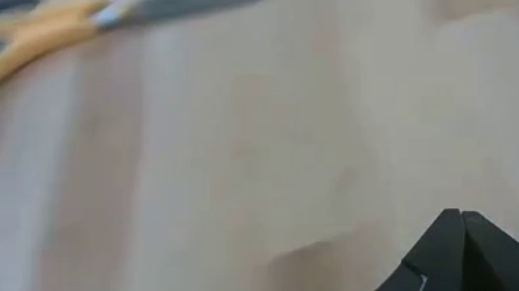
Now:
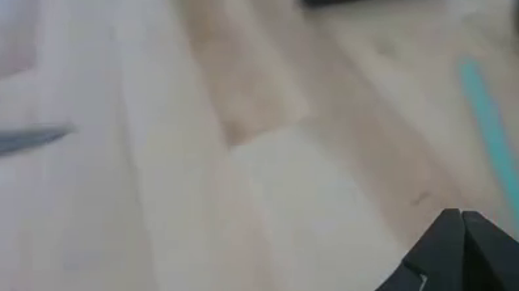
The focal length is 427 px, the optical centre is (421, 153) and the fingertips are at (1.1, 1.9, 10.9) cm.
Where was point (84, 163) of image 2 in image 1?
[286, 28]
